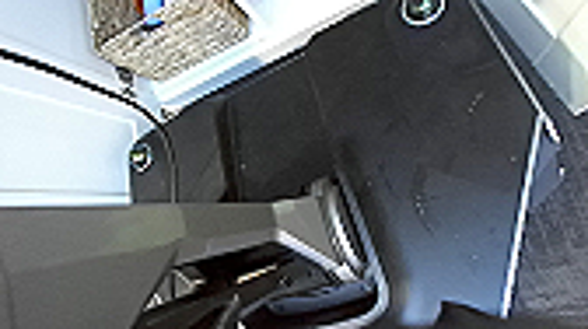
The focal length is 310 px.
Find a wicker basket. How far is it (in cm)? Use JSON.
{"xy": [204, 26], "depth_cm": 67.2}
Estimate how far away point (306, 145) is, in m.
0.483
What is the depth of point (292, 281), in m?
0.260
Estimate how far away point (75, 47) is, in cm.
66.2
